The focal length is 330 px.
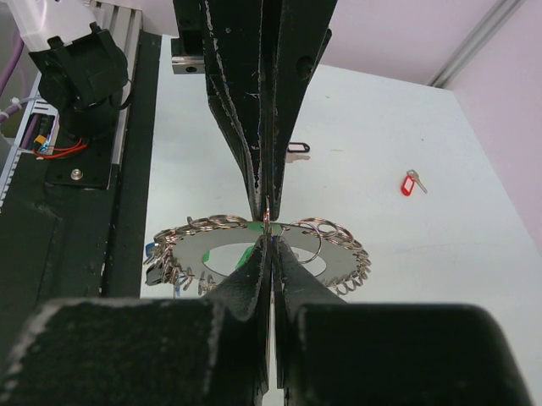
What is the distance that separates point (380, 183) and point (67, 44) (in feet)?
1.617

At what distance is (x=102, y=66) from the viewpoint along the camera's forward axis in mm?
369

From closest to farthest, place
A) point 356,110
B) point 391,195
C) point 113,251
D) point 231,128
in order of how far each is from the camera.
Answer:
point 231,128 < point 113,251 < point 391,195 < point 356,110

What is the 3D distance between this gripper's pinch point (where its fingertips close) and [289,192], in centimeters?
37.2

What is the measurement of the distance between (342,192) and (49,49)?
428 millimetres

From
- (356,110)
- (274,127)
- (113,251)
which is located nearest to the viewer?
(274,127)

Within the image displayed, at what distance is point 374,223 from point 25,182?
19.33 inches

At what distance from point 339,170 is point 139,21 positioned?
47.0 cm

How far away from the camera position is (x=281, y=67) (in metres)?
0.135

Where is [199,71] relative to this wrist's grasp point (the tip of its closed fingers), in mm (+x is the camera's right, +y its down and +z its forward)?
(-41, -92, 36)

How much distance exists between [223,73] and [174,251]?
0.374ft

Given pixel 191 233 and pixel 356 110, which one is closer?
pixel 191 233

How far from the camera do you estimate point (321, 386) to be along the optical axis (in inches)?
1.17

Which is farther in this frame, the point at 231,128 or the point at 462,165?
the point at 462,165

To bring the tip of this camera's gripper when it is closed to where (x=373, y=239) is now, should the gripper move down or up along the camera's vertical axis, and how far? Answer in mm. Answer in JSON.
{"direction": "down", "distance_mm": 38}

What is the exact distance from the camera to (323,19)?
4.98 inches

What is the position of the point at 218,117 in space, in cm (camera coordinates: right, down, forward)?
(-3.2, -5.0, 19.1)

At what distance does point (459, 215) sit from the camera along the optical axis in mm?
609

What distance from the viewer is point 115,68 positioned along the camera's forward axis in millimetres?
382

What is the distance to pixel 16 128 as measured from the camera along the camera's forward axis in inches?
17.34

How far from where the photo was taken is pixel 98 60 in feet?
1.201

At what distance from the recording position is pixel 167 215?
0.439m

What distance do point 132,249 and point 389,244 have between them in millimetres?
376

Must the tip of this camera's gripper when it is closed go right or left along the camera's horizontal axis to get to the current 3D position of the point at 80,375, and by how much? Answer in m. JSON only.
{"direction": "left", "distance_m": 0.017}

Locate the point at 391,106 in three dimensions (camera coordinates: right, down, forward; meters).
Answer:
(0.256, -0.217, 0.721)

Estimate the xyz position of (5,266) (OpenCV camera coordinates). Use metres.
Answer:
(-0.288, 0.065, 0.350)

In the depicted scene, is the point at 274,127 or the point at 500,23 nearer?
the point at 274,127
